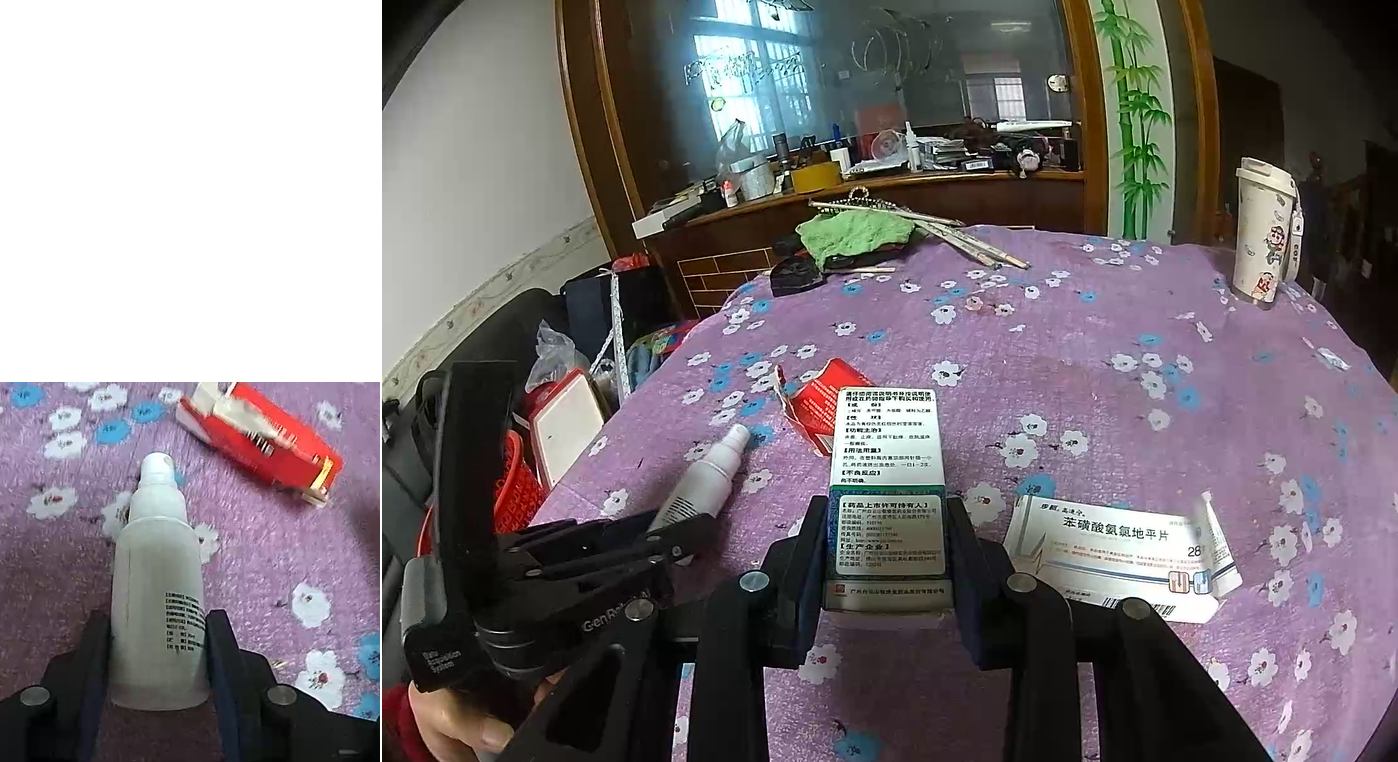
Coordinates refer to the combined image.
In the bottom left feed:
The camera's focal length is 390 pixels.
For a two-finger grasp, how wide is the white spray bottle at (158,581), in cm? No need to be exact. 3 cm
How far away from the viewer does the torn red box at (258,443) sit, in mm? 164 mm
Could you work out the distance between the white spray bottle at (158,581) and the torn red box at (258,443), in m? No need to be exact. 0.08 m
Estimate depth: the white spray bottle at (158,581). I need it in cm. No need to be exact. 11 cm
